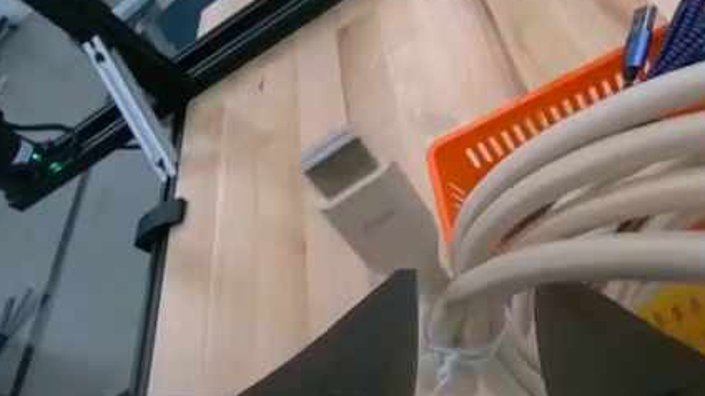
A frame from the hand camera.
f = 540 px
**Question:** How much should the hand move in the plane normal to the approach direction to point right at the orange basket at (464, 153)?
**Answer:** Right 0.7 centimeters and down 2.1 centimeters

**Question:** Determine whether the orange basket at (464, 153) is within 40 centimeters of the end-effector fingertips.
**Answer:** Yes

